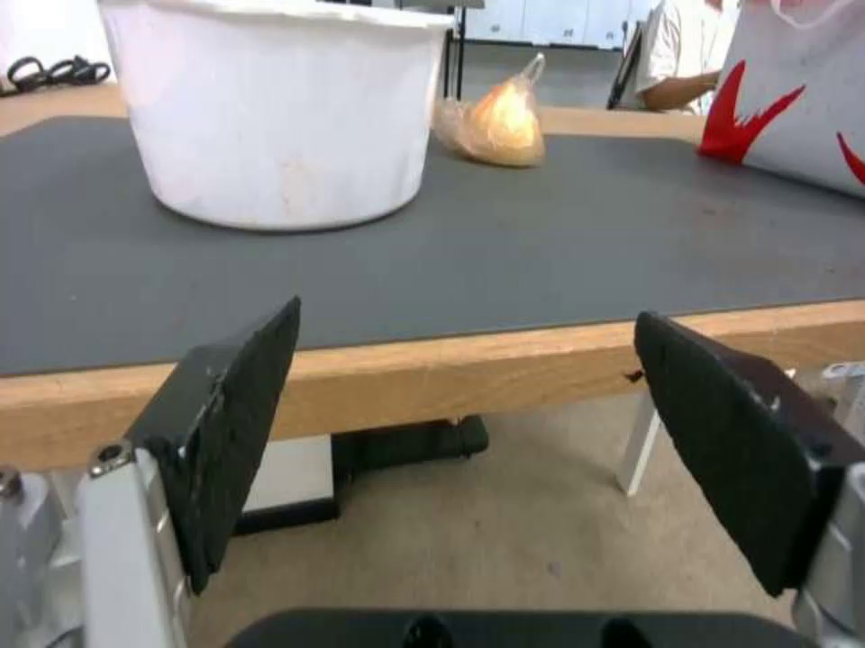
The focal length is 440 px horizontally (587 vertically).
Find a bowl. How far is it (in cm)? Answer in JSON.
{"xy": [280, 109], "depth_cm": 22.7}
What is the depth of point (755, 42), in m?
0.47
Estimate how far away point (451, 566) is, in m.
1.05
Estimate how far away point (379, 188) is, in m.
0.27
